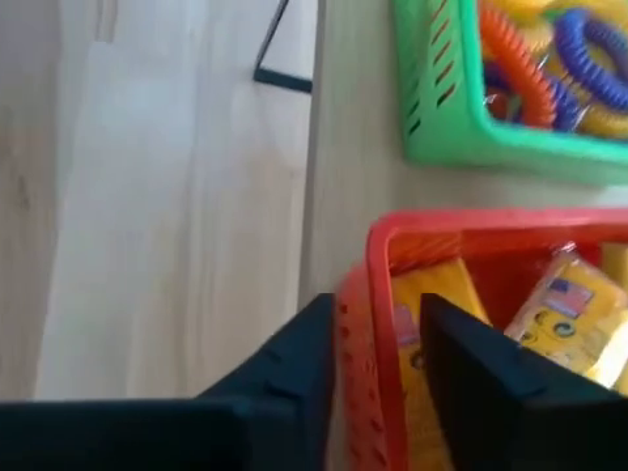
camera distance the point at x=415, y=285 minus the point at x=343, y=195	-1.5 inches.
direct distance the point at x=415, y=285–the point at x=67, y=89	9.8 inches.
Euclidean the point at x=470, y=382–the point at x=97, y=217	9.4 inches.
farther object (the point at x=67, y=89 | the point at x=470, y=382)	The point at x=67, y=89.
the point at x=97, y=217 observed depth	10.0 inches.
